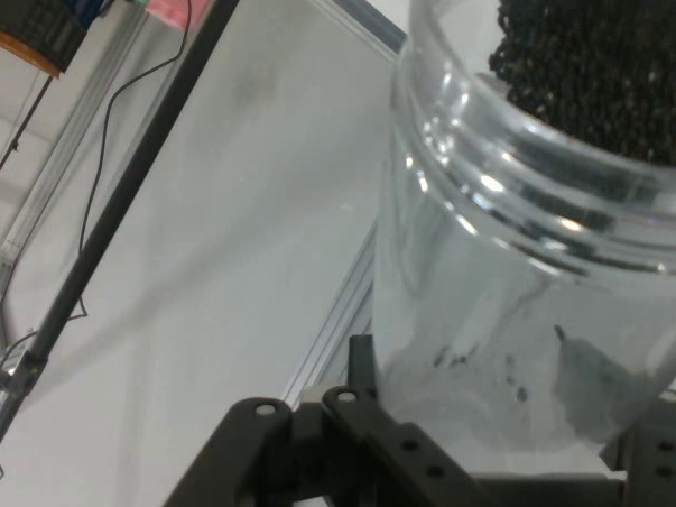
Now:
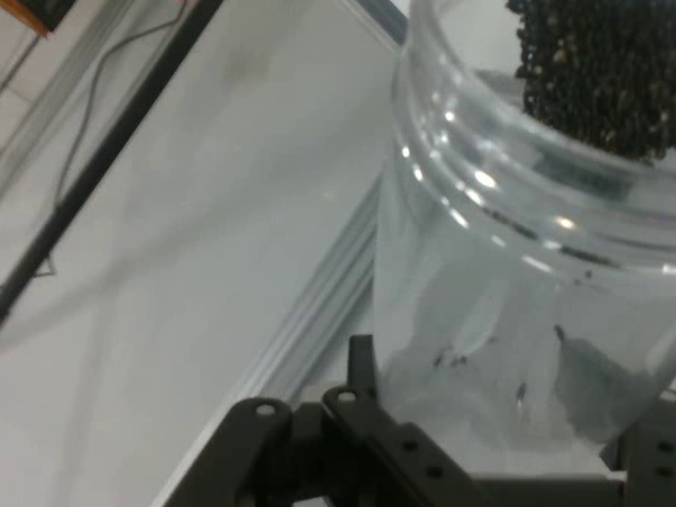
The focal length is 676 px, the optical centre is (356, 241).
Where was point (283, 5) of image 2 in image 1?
[284, 24]
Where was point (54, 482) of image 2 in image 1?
out of view
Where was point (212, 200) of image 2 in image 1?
[232, 225]
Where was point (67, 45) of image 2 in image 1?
[79, 84]
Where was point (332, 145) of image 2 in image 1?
[345, 160]
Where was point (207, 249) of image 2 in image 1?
[232, 275]
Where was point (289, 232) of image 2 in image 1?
[311, 252]
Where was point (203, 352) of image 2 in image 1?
[237, 378]
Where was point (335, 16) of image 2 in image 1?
[336, 31]
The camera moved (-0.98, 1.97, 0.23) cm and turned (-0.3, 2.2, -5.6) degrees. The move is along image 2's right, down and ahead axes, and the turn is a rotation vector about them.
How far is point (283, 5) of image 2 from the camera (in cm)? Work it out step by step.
Match in image 1: (284, 24)
Lens distortion: small
With the camera's turn undone = (284, 24) rotated by (0.3, -2.2, 5.6) degrees = (279, 12)
Shift in y = 12 - 5 = 7 px, too small to triangulate
Depth ~ 192.1 cm
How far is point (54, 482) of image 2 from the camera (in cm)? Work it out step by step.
Match in image 1: out of view, so can't triangulate
Depth ~ 142.3 cm
